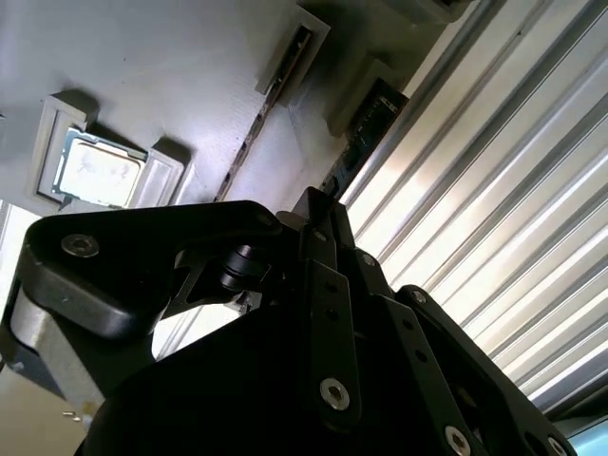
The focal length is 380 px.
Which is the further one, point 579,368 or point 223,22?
point 579,368

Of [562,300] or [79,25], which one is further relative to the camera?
[562,300]

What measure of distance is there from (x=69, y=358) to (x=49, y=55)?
15.7 cm

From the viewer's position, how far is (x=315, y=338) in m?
0.071

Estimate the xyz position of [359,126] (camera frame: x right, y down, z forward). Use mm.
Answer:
(22, -39, 145)

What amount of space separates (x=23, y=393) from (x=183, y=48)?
287mm

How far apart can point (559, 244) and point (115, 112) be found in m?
0.253

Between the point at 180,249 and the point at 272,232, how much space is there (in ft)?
0.096

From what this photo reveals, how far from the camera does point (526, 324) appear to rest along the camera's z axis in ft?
0.827

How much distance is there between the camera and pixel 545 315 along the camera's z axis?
0.248 metres

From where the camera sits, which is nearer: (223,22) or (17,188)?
(223,22)

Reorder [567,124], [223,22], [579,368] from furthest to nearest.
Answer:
[579,368] → [567,124] → [223,22]

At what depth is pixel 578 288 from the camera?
23.7 centimetres

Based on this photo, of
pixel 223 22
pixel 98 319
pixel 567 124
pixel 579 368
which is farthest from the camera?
pixel 579 368

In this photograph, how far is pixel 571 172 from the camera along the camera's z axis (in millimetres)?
198

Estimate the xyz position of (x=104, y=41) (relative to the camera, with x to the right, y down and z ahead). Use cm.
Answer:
(-8.6, -8.1, 16.2)

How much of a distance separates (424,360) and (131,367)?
0.059 metres

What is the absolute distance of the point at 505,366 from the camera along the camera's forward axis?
0.890 feet

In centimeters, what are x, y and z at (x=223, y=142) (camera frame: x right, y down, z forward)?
(-3.9, -4.2, 18.4)

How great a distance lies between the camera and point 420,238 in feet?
0.715

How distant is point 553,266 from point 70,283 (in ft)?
0.833

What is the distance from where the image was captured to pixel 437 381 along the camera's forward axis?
75 mm

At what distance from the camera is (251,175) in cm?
19.2
